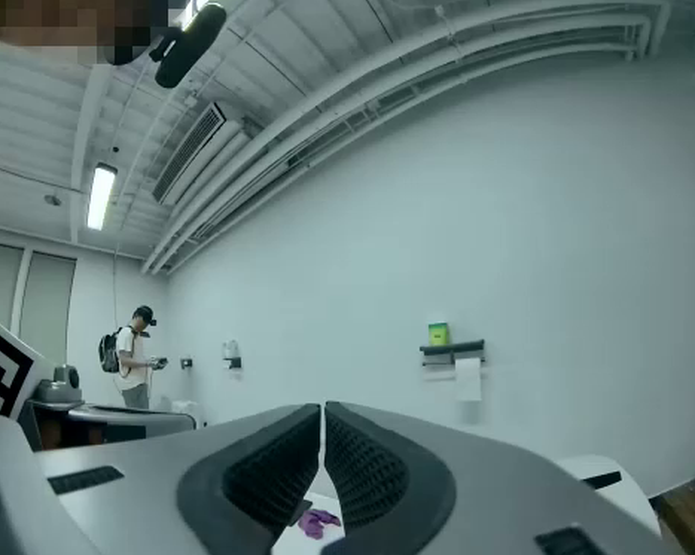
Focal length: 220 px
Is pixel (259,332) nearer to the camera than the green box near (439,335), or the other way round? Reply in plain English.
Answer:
Between pixel (259,332) and the green box near (439,335), the nearer to the camera turns out to be the green box near (439,335).
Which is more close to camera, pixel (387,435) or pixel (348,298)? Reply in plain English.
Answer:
Between pixel (387,435) and pixel (348,298), the one that comes first in depth is pixel (387,435).
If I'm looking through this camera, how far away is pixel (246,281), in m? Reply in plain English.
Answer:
The z-distance from the camera to pixel (246,281) is 1.99 m.
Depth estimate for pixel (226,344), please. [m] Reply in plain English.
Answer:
Pixel (226,344) lies at roughly 1.88 m from the camera.
